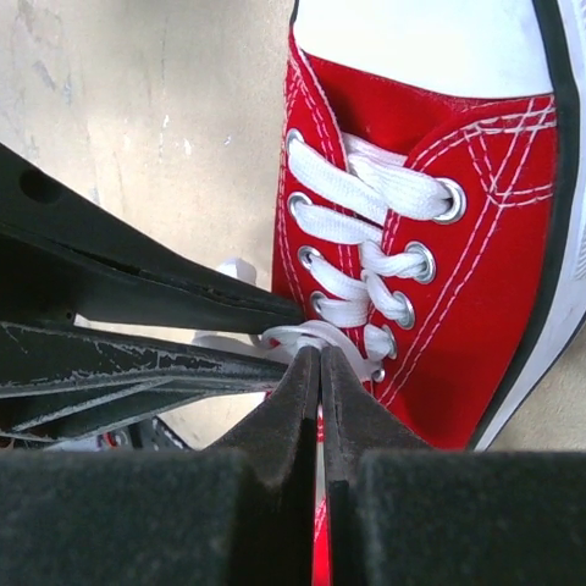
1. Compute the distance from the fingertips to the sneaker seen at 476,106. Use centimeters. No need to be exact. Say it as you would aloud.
Eight centimetres.
